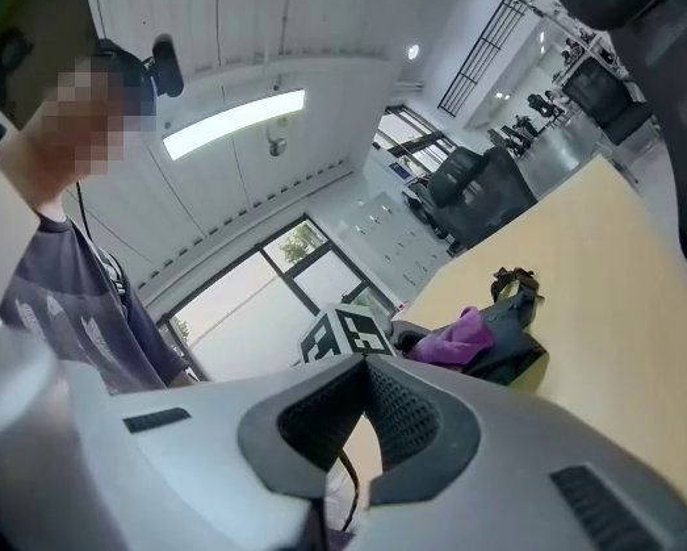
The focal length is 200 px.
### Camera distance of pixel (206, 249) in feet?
7.9 ft.

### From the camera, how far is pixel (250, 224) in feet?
8.7 ft.

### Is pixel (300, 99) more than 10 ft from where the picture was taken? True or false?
False.

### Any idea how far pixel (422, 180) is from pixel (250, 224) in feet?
9.4 ft.

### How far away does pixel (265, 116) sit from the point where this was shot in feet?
4.3 ft.

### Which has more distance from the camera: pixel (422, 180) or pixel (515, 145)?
Pixel (515, 145).

